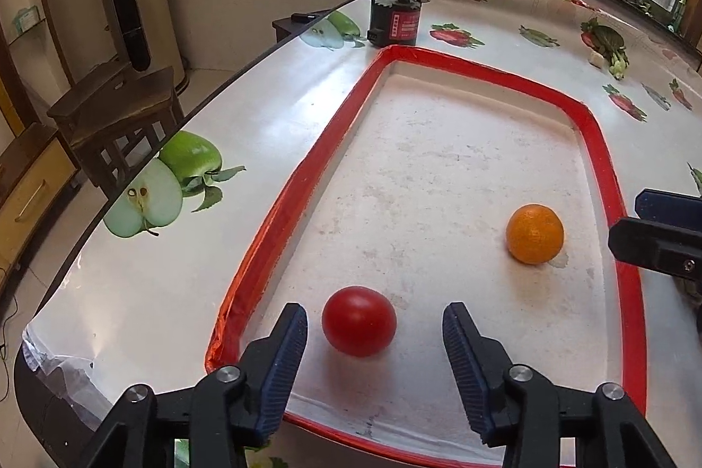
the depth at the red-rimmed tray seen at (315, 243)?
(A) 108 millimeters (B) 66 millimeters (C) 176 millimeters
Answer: C
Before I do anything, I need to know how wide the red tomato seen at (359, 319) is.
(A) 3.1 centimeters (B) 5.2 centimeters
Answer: A
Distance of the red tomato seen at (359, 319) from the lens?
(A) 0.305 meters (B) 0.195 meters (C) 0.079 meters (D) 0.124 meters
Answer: D
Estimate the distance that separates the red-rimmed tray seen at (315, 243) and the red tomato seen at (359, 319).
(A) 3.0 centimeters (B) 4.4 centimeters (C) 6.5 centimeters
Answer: C
